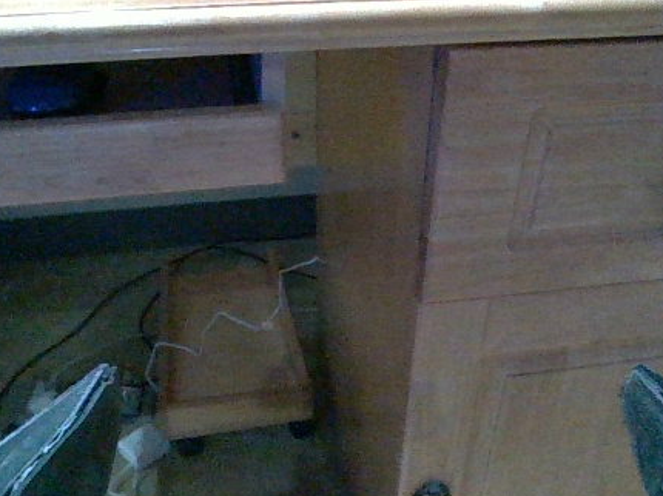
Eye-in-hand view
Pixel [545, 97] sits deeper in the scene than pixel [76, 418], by 32.5 centimeters.
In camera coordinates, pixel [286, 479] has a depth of 93.0 centimeters.
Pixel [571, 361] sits 55.3 centimeters from the camera.
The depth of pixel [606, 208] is 46.7 centimeters.
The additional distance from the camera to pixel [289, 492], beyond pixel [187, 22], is 58.6 centimeters.
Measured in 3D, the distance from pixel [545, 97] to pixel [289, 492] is 71.5 centimeters.
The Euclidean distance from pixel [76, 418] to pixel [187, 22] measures 28.5 centimeters.
